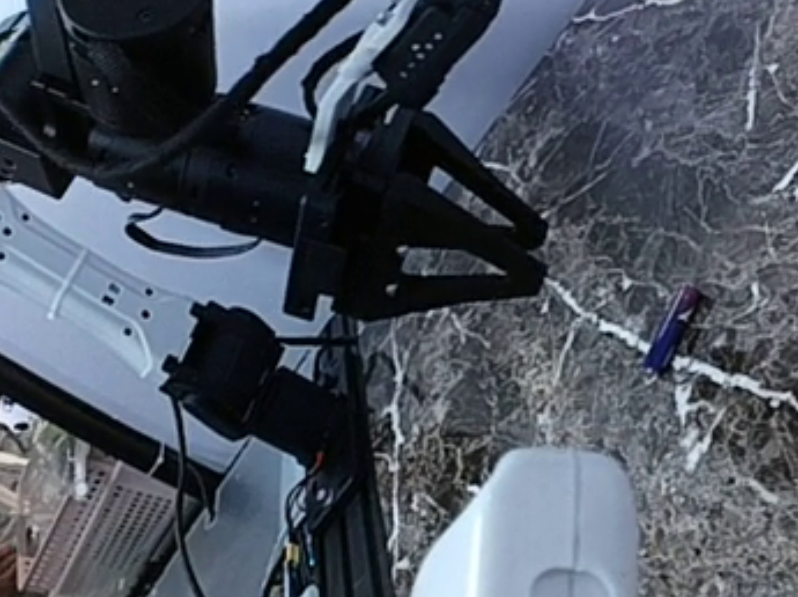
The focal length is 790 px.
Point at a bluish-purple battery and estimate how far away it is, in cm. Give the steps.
Position in the image: (688, 301)
Endpoints: (651, 371), (695, 290)
Span in pixels = sqrt((695 - 651)^2 + (371 - 290)^2) = 92 px
Actual span: about 4.2 cm
Distance from the camera = focal length * actual span / span in pixels = 790 * 4.2 / 92 = 36.1 cm
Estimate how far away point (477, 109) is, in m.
0.756
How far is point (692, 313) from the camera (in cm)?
34.9
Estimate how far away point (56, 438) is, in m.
0.847
